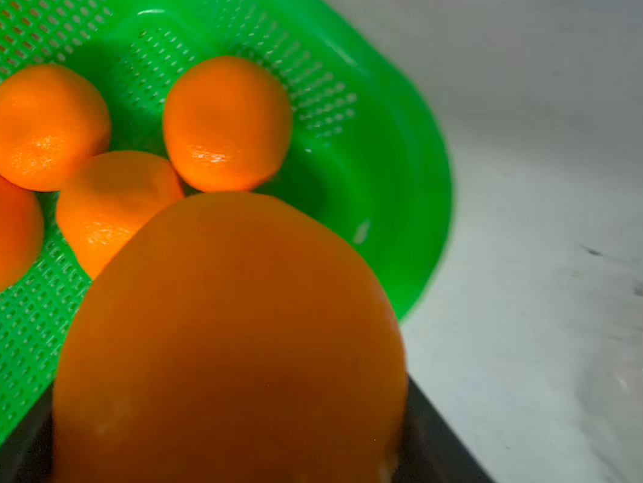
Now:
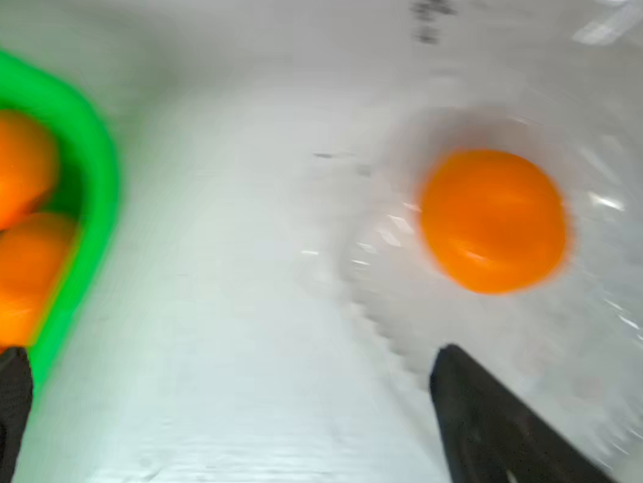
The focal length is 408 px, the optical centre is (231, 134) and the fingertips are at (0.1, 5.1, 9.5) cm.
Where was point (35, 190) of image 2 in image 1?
[269, 170]
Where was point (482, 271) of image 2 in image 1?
out of view
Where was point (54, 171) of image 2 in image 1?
[284, 153]
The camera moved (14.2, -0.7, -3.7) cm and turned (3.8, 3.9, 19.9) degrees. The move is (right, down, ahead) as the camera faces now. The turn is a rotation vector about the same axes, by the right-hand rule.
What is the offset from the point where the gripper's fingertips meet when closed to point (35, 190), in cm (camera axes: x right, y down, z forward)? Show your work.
In image 1: (269, 170)
Lens distortion: small
With the camera's turn undone = (269, 170) rotated by (-3.8, -3.9, -19.9) degrees = (256, 186)
Parallax in x = 256 - 35 = 221 px
Pixels from centre = 256 - 231 = 25 px
Depth = (focal length * move right - pixels from centre * move ahead) / parallax = (408 * 14.2 - 25 * (-3.7)) / 221 = (5793.6 - (-92.5)) / 221 = 5886.1 / 221 = 26.6 cm
Right of the camera: about -12.8 cm
Down from the camera: about 3.4 cm
Offset = (right, down, depth) - fingertips = (-12.8, 3.4, 26.6) - (0.1, 5.1, 9.5) = (-12.9, -1.7, 17.1) cm
Would closing now pinch that exact spot? no
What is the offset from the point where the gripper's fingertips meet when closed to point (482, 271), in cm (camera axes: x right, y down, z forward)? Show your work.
In image 1: out of view, so can't triangulate
Depth by eye: about 21.4 cm
Right of the camera: about 13.2 cm
Down from the camera: about 6.7 cm
Offset = (right, down, depth) - fingertips = (13.2, 6.7, 21.4) - (0.1, 5.1, 9.5) = (13.1, 1.6, 11.9) cm
Would closing now pinch that exact spot? no
